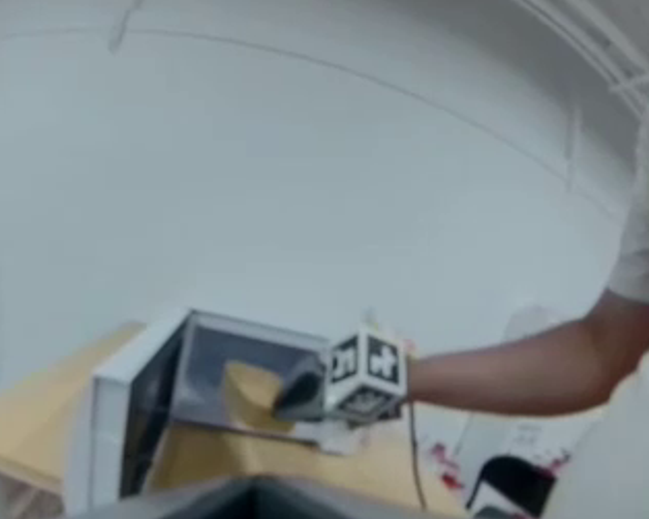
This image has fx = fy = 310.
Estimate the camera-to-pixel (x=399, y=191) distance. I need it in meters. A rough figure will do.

It's 1.5 m away.

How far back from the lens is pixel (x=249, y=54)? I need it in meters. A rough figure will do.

The depth is 1.3 m.

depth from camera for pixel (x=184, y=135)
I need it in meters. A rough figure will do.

About 1.2 m from the camera.

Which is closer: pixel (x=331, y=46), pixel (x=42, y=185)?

That's pixel (x=42, y=185).

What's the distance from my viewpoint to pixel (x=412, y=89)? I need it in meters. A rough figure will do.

Around 1.6 m.

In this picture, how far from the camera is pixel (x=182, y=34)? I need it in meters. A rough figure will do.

1.3 m or so.

